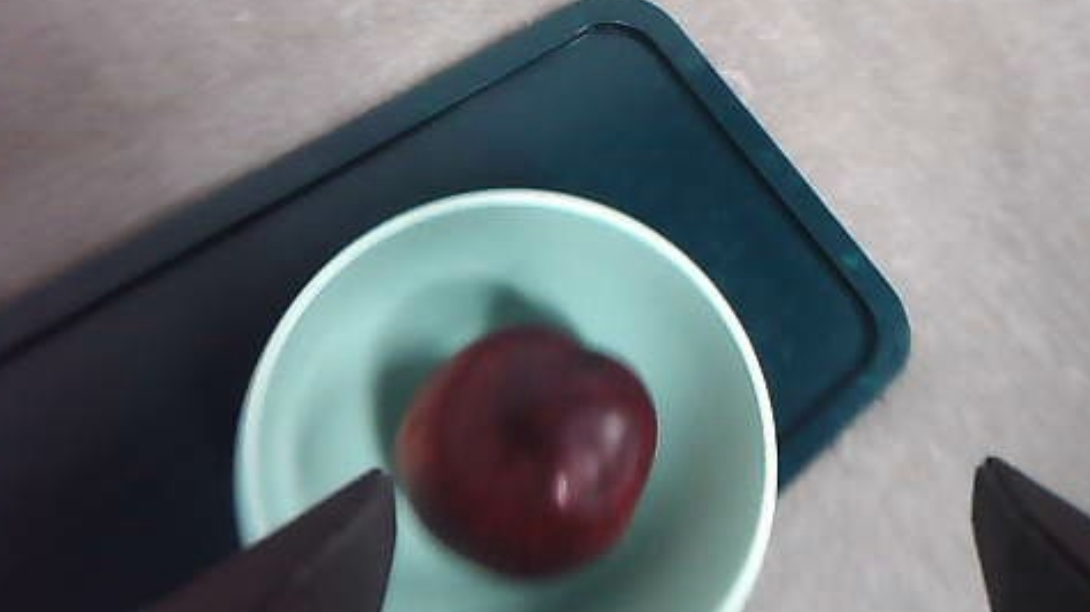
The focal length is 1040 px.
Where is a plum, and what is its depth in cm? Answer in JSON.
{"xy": [527, 452], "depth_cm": 24.0}
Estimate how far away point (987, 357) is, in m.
0.36
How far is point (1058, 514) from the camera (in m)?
0.11
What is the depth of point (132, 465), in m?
0.26
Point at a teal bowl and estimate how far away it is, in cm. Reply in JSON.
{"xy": [704, 553], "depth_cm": 25.7}
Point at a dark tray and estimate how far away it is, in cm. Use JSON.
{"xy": [727, 185], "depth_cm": 34.7}
